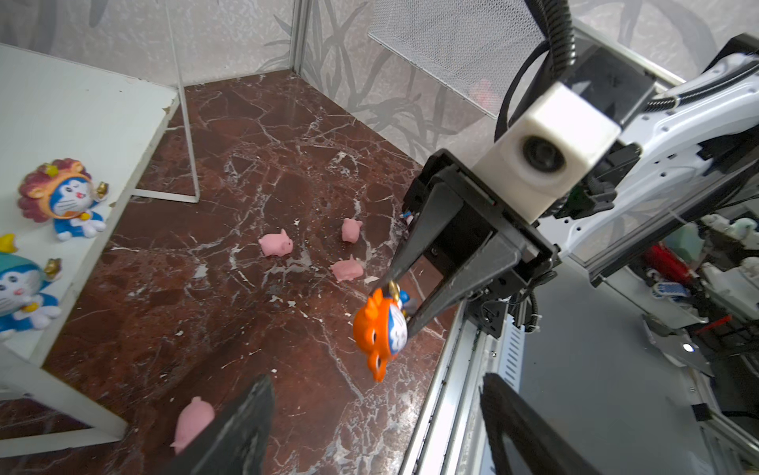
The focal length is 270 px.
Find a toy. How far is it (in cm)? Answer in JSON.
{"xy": [381, 329], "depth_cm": 13.2}
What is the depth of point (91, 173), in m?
0.208
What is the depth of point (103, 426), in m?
0.208
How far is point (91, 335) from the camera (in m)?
0.279
